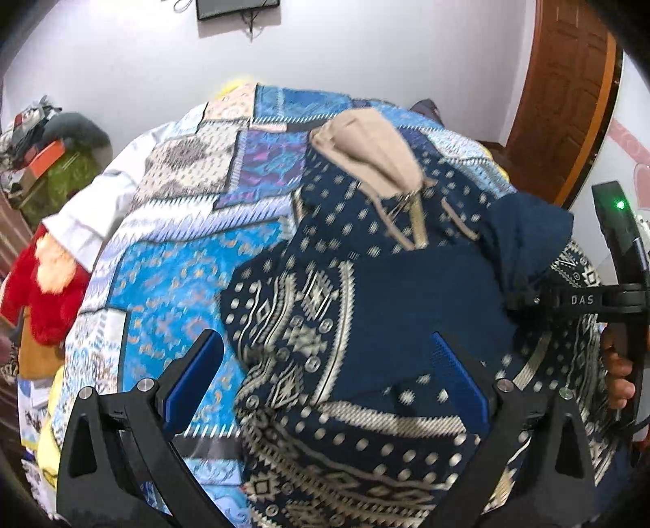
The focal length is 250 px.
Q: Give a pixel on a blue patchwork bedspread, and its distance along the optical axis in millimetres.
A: (170,260), 303 millimetres
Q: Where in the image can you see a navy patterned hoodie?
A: (349,308)
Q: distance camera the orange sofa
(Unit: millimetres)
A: I don't see any orange sofa in this image.
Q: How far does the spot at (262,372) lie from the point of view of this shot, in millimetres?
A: 222 millimetres.
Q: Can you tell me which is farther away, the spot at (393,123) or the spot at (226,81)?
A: The spot at (226,81).
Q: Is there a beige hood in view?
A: Yes.
